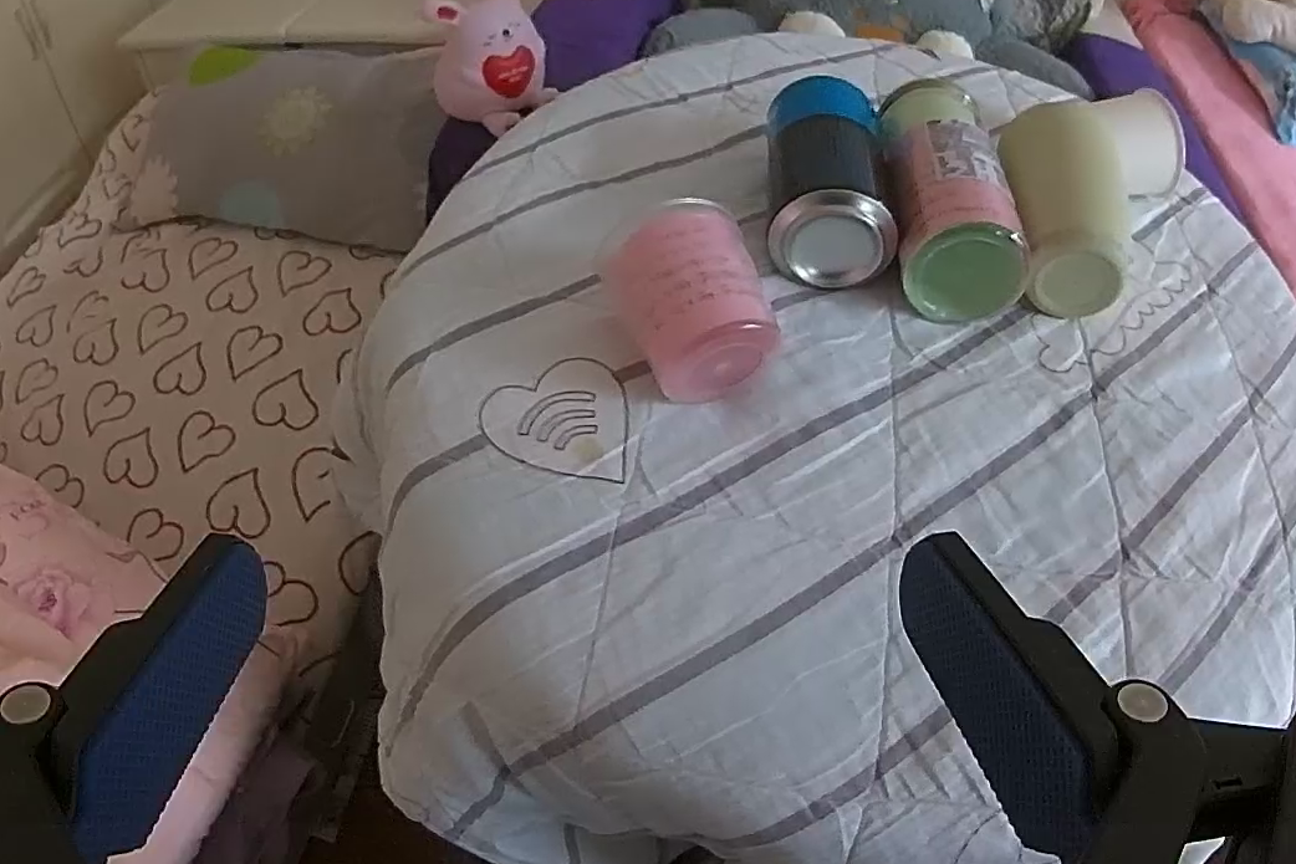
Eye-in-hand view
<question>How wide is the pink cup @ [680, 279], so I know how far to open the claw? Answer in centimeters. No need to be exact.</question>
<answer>My estimate is 6 centimeters.</answer>
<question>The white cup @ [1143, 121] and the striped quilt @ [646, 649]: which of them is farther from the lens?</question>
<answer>It's the white cup.</answer>
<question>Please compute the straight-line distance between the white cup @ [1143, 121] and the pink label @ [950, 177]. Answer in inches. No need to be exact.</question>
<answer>Roughly 7 inches in a straight line.</answer>
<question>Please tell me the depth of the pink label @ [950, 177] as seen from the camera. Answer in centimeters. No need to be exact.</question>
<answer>It's 34 centimeters away.</answer>
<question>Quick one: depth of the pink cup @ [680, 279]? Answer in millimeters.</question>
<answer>I'd say 310 millimeters.</answer>
